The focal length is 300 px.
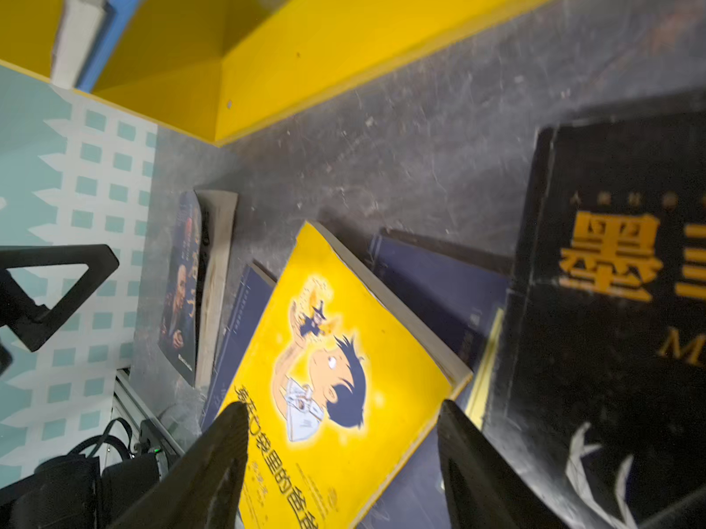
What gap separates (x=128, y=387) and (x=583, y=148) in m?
0.702

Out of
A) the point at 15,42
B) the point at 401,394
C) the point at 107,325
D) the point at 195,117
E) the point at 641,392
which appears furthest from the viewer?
the point at 107,325

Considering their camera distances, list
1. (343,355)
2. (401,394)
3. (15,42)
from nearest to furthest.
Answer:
(401,394) < (343,355) < (15,42)

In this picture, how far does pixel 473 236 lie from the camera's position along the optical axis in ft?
0.538

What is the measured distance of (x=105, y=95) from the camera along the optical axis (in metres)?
0.272

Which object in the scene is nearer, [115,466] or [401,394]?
[401,394]

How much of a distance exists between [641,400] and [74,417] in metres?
0.798

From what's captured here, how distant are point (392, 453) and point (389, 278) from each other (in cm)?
8.7

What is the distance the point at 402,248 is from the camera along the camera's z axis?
0.181 meters

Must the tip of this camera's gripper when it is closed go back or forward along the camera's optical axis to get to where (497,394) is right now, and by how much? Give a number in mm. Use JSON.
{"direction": "forward", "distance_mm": 32}

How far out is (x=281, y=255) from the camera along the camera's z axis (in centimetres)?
27.2

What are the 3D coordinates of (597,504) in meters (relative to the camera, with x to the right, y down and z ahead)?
(0.083, 0.076, 0.106)

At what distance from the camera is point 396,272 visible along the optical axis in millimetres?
182

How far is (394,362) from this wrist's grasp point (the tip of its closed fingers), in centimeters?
6.4

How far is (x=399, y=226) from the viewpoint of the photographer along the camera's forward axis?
0.194 metres

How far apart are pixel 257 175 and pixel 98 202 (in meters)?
0.466

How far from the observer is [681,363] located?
0.315 ft

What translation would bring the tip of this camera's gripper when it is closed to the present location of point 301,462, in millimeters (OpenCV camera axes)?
(-30, 76, 104)

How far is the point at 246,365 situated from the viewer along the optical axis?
0.255 metres

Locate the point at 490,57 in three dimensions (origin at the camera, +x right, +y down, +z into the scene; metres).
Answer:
(0.076, -0.108, 0.164)

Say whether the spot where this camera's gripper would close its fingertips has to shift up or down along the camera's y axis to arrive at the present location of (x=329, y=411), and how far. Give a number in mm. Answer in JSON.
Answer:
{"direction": "down", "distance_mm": 39}

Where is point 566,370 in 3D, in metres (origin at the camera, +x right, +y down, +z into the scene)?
(0.079, 0.037, 0.114)

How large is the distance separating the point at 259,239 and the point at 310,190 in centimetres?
8.2

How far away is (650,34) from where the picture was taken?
0.405ft

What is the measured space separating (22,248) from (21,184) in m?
0.495

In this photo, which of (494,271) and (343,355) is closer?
(494,271)

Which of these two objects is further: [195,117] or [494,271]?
[195,117]
